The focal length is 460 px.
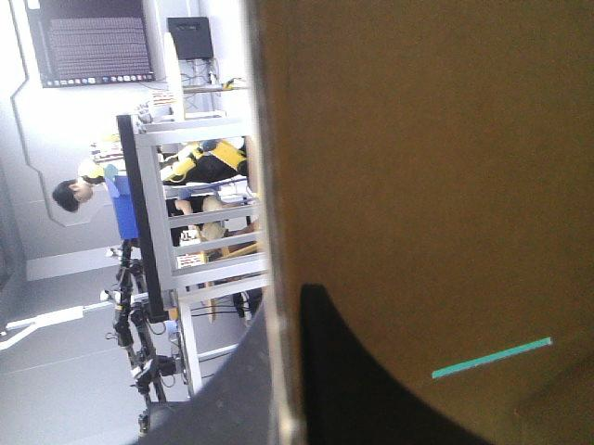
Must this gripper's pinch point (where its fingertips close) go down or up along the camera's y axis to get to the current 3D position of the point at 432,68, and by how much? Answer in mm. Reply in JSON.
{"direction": "up", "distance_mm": 75}

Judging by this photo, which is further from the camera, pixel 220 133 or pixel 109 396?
pixel 109 396

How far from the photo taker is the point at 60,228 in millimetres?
5018

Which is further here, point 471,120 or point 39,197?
point 39,197

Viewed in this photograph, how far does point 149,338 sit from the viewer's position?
6.475 feet

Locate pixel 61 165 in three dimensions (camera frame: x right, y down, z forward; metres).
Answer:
(-2.493, -0.370, 4.988)

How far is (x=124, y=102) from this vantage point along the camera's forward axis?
5.109 m

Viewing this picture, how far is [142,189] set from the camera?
1.746m

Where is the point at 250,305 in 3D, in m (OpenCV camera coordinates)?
(-0.221, 0.546, 2.361)

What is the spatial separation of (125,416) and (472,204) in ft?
10.586

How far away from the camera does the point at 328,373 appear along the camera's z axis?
0.077 meters

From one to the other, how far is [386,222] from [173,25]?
491.9cm

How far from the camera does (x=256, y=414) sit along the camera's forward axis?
0.212 feet

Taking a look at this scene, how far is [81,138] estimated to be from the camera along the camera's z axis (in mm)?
5017

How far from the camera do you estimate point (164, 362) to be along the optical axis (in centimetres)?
222.1

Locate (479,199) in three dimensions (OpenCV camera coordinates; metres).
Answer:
(0.068, 0.000, 0.169)

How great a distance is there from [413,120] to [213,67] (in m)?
4.916

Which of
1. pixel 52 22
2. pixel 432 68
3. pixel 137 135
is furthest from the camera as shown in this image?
pixel 52 22

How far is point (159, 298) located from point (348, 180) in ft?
5.835

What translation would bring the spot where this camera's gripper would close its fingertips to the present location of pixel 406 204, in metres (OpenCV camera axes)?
(0.039, -0.030, 0.043)

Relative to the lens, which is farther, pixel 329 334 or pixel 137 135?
pixel 137 135

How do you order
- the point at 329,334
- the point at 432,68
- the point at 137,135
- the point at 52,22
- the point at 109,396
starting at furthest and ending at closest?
the point at 52,22 → the point at 109,396 → the point at 137,135 → the point at 432,68 → the point at 329,334

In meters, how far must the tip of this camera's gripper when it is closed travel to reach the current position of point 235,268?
1.873

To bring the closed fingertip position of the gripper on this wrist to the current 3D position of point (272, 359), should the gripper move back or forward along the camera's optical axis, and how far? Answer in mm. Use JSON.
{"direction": "back", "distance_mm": 38}

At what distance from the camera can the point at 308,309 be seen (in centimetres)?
10.1

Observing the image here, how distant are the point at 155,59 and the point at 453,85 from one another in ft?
17.924

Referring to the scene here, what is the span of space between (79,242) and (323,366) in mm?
5564
